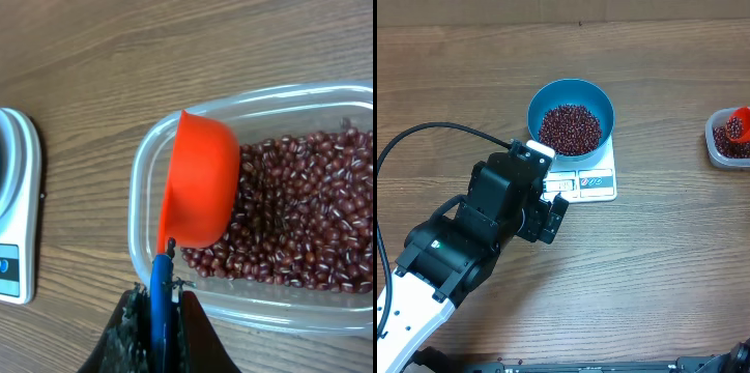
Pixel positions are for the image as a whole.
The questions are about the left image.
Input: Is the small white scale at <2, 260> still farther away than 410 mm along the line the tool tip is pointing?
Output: No.
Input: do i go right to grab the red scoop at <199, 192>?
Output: Yes.
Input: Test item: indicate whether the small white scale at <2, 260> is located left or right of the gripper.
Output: left
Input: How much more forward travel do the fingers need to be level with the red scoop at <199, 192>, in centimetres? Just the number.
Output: 5.2
